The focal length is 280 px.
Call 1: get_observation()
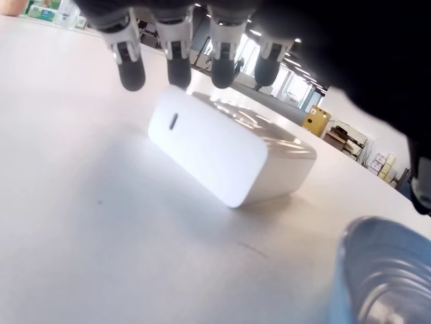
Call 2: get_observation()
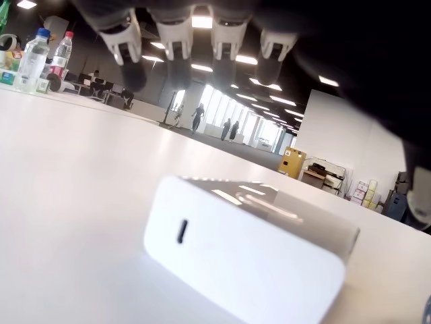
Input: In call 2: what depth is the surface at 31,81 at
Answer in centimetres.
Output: Around 49.9 cm.
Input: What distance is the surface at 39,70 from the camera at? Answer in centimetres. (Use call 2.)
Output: The camera is 51.6 cm from the surface at 39,70.
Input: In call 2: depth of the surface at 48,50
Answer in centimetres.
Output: The depth is 52.3 cm.
